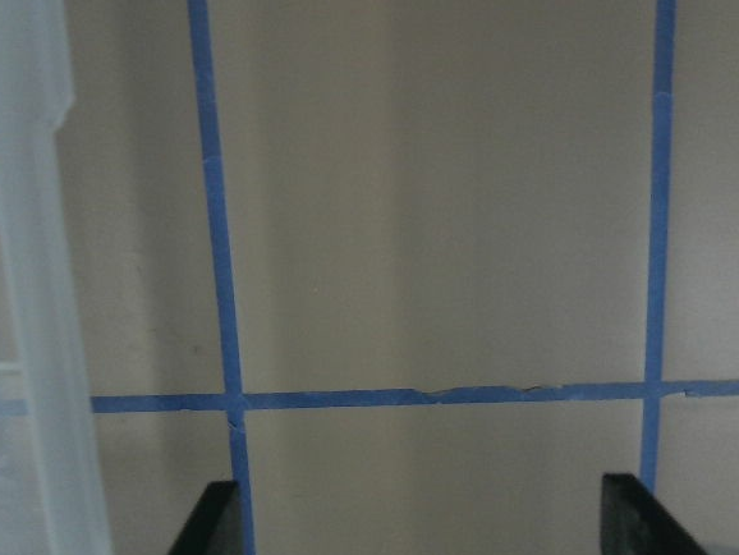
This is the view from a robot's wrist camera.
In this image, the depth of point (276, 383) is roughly 34.3 cm.
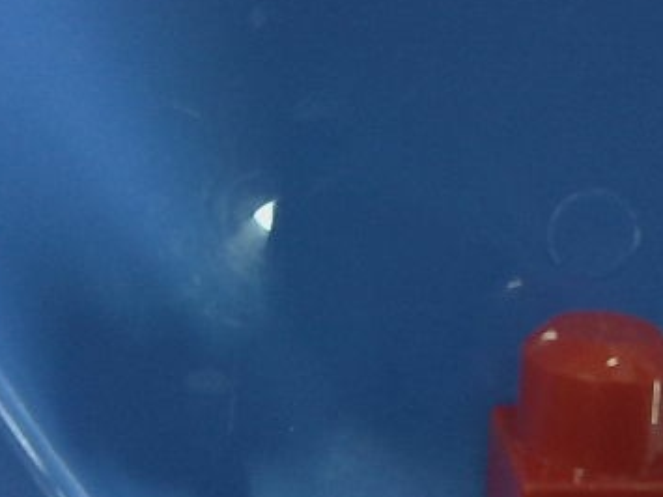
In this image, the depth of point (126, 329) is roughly 15.7 cm.
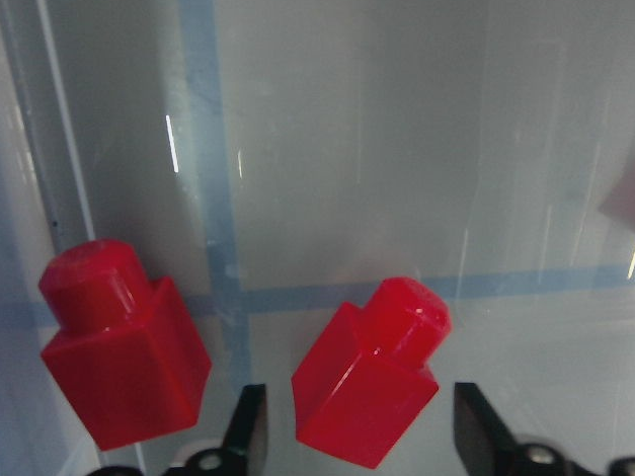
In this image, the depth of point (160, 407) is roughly 13.5 cm.
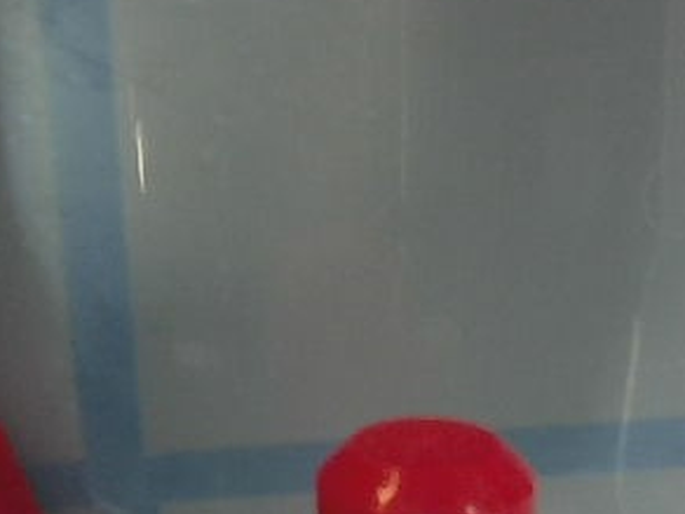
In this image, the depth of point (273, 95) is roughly 16.9 cm.
